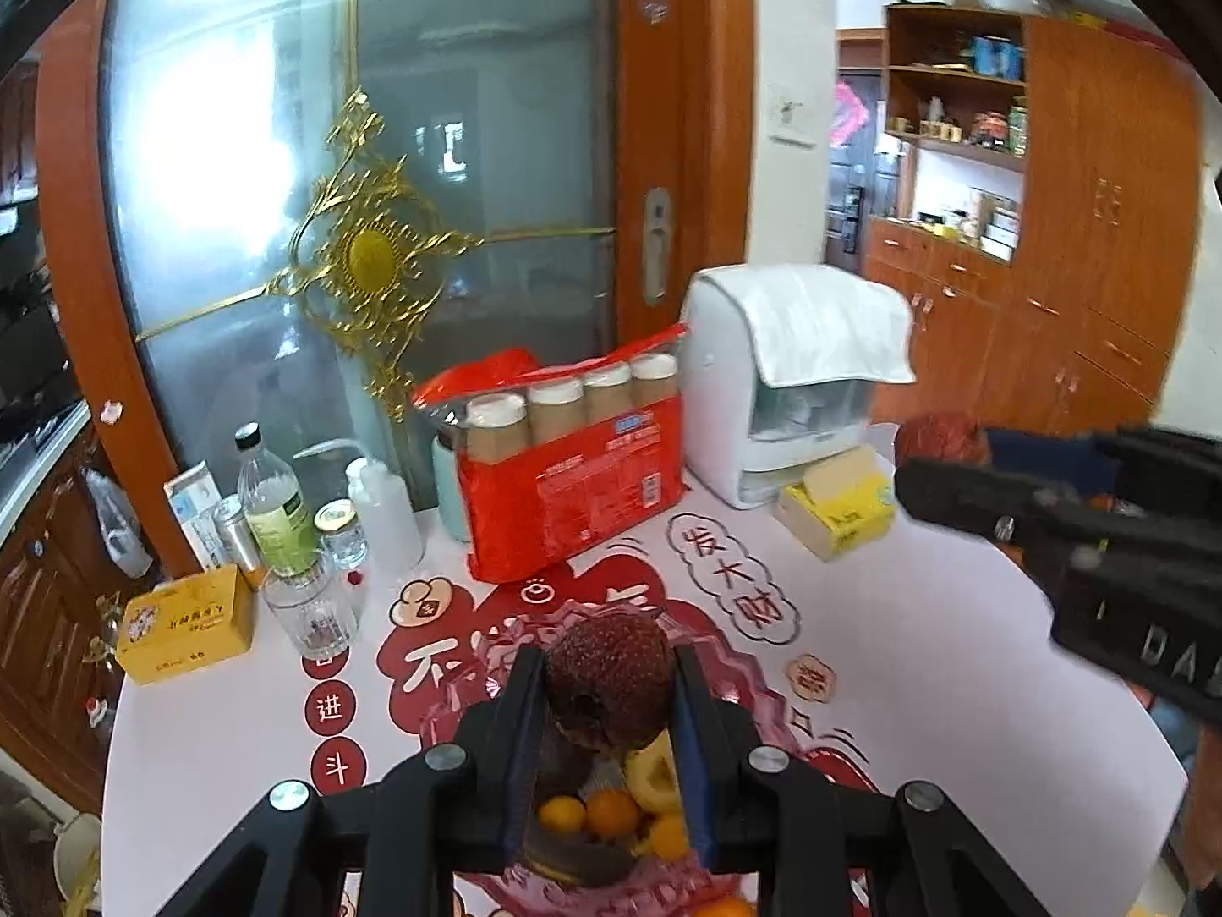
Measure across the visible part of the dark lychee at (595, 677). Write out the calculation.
Real span ~ 2.8 cm
Edges: (549, 676), (674, 681)
Apparent span = sqrt((674 - 549)**2 + (681 - 676)**2) = 125 px
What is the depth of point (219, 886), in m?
0.046
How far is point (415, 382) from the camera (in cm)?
59.3
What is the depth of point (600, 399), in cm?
52.6
